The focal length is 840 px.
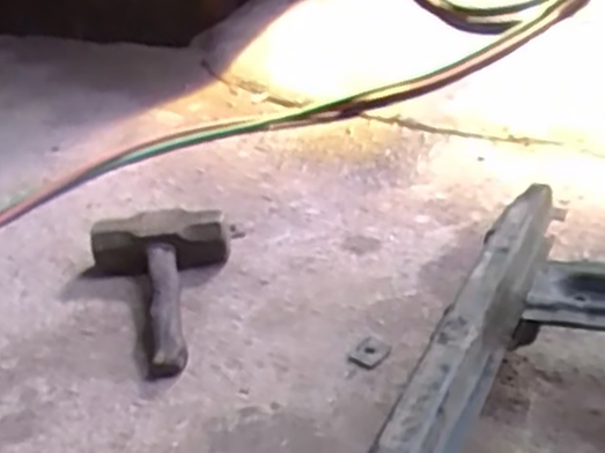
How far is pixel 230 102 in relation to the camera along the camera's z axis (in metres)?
1.425

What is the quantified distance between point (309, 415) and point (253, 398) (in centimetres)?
5.8

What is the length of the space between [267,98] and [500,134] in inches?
15.82

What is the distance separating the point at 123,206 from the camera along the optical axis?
1.148 metres

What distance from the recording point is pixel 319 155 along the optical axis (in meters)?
1.218

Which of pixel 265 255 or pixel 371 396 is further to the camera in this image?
pixel 265 255

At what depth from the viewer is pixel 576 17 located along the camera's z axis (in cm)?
145.5

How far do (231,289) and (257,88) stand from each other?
575 mm

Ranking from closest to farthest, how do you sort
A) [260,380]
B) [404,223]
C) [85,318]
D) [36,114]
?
1. [260,380]
2. [85,318]
3. [404,223]
4. [36,114]

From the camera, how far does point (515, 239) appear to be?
2.701ft

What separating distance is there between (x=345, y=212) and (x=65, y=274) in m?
0.357

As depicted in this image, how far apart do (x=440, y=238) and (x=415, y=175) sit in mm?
153

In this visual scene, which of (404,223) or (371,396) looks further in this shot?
(404,223)

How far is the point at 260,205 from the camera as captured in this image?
1.107 m

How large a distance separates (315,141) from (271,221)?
22.9 cm

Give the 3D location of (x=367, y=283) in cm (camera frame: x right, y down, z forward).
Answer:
(7.2, 6.4, 93.6)

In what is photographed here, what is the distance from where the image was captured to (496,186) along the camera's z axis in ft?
3.551

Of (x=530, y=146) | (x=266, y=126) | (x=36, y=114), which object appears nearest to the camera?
(x=530, y=146)

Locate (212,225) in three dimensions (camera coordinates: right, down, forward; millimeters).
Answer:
(-105, -1, 971)

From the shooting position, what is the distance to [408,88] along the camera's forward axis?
4.370 ft

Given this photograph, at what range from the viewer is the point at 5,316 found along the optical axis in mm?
941

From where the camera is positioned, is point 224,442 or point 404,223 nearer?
point 224,442

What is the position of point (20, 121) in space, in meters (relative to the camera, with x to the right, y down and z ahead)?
(-0.487, -0.181, 1.440)
